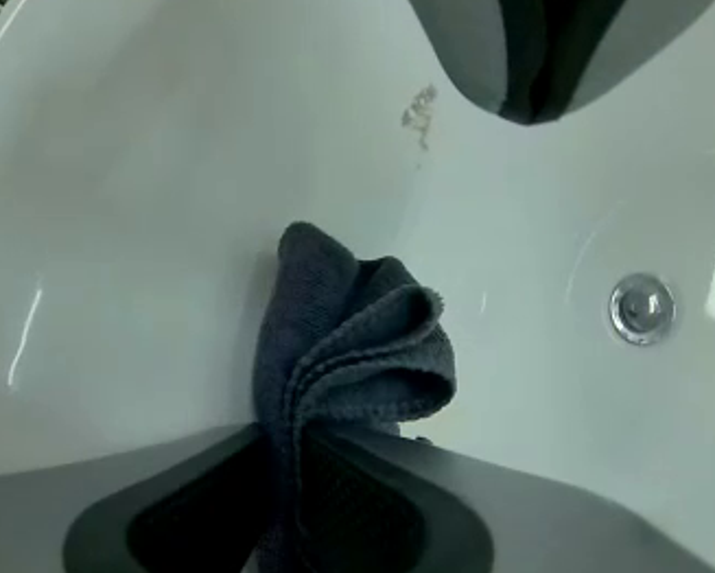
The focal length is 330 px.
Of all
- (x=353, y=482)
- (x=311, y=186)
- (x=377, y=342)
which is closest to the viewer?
(x=353, y=482)

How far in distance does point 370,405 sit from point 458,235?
0.488 ft

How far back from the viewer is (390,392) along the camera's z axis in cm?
10.6

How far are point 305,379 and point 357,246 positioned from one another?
0.090 m

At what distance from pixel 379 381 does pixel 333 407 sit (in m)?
0.017

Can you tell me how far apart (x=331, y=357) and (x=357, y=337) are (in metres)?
0.010

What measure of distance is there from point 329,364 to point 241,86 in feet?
0.378

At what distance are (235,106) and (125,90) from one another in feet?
0.144

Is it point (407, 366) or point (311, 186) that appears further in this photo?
point (311, 186)

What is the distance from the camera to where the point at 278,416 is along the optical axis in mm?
100

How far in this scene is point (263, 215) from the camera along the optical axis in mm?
130

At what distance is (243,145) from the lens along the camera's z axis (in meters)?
0.121

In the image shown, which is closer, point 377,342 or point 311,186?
point 377,342

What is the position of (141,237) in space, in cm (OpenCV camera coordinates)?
(-7.4, -1.7, 9.8)

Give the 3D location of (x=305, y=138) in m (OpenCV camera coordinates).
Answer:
(-0.023, -0.068, 0.142)

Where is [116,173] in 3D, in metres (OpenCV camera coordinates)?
(-0.082, -0.039, 0.091)

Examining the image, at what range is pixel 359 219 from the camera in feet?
0.564

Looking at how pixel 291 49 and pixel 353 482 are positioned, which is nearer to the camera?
pixel 353 482

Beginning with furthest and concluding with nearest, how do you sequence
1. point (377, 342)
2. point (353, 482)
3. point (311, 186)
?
1. point (311, 186)
2. point (377, 342)
3. point (353, 482)

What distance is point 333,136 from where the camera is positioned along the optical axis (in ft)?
0.502

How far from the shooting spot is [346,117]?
15.6 centimetres

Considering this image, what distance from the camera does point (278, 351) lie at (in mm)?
104

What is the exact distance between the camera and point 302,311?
10.8cm
